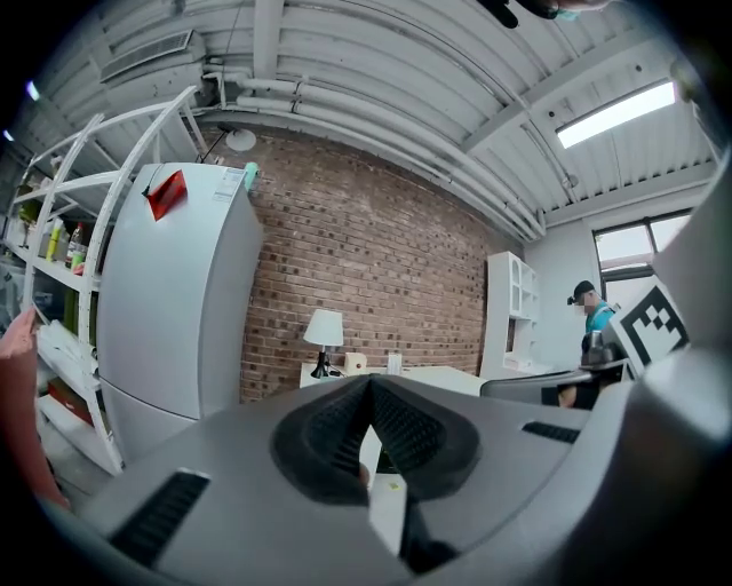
Kindly provide the distance between point [352, 254] and the lamp located at [325, 331]. Answer in a sentence.
=> In the real scene, point [352, 254] and the lamp located at [325, 331] are separated by 56.6 cm, point to point.
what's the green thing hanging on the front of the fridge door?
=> the thing on the front of the fridge door is actually red, not green.
Tell me: the lamp located at [325, 331] or point [396, 292], which is nearer the camera? Answer in a sentence.
=> The nearer to the camera, of the lamp located at [325, 331] and point [396, 292], is the lamp located at [325, 331].
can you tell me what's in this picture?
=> it's a fisheye view past a dark gripper into a room with a tall fridge, white metal shelves, a brick wall, a table lamp and a person in a cap near a window.
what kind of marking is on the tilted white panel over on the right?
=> it has a black and white square marker pattern, a bit like a qr code.
